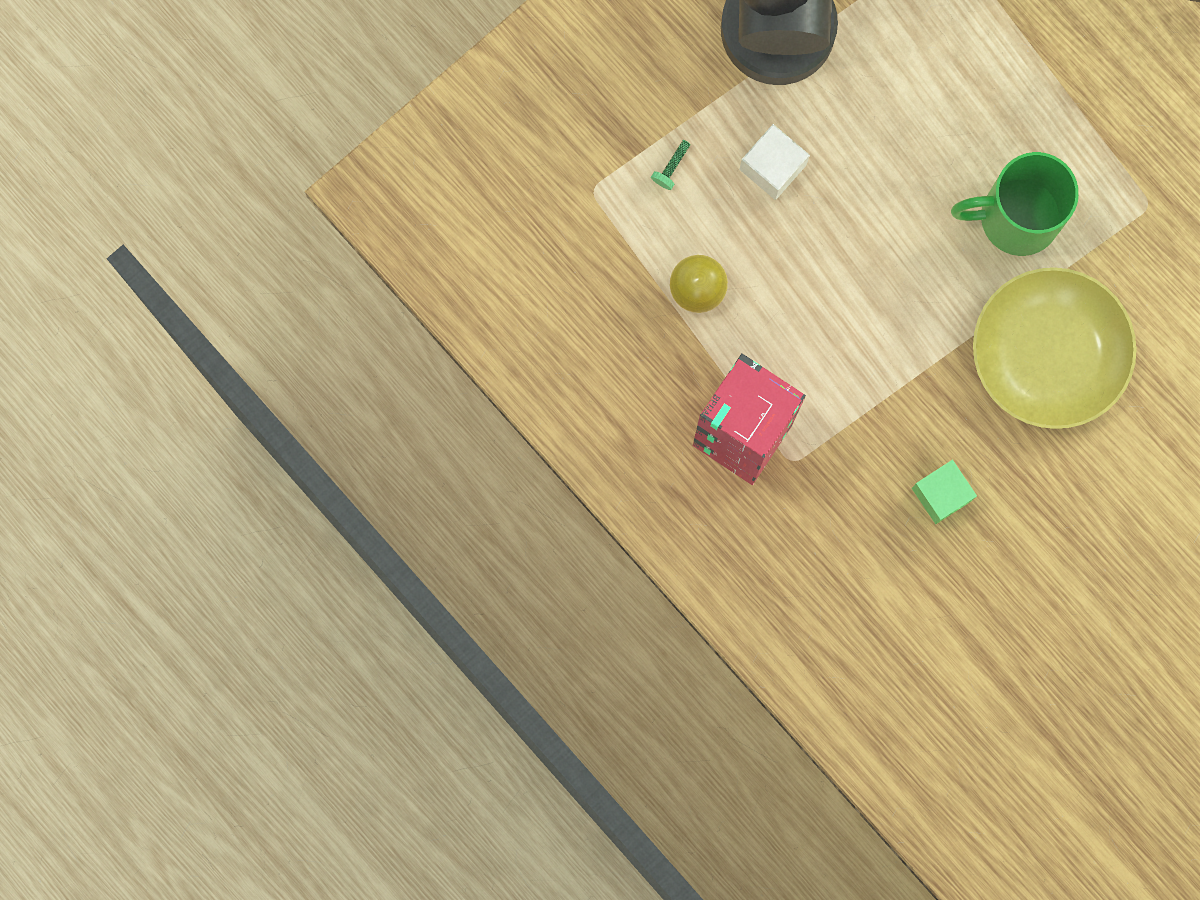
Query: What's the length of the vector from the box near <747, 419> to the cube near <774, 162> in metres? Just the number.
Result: 0.32
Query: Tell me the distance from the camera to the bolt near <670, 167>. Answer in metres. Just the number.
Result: 2.91
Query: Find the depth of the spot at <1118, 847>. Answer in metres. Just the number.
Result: 2.84
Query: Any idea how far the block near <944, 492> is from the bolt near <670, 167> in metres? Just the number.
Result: 0.42
